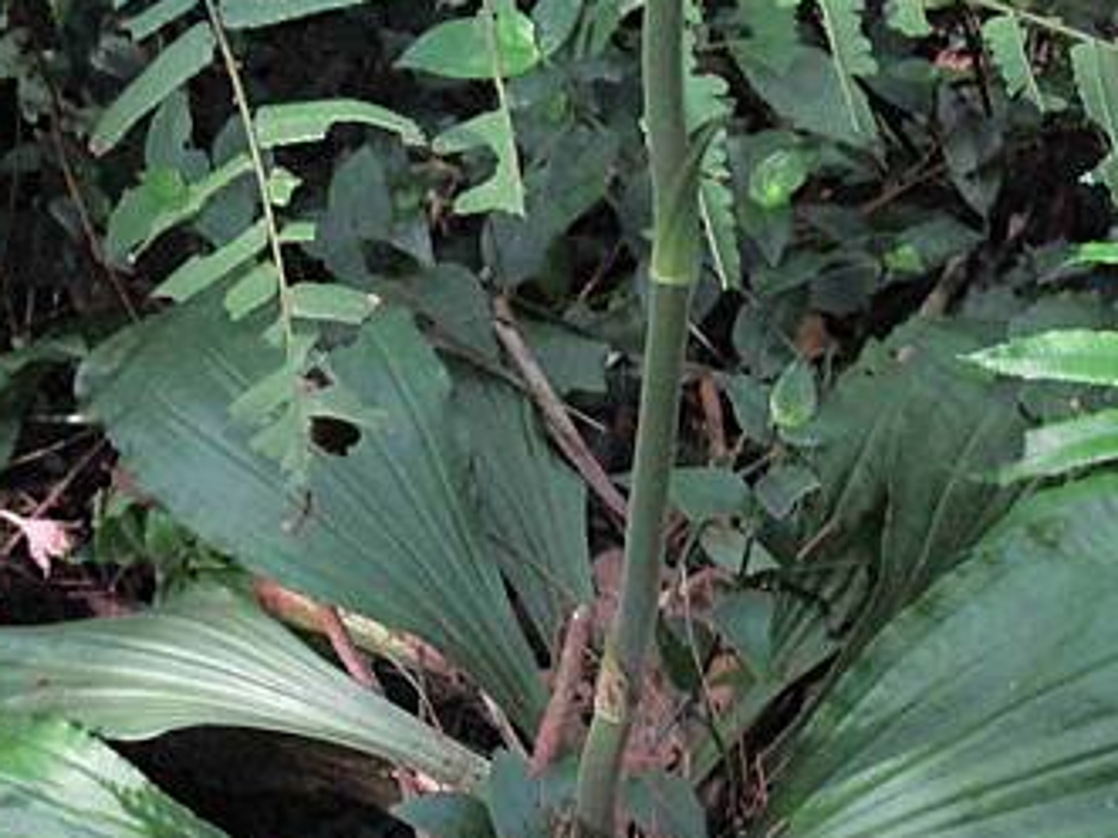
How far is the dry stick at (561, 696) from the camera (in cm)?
224.0
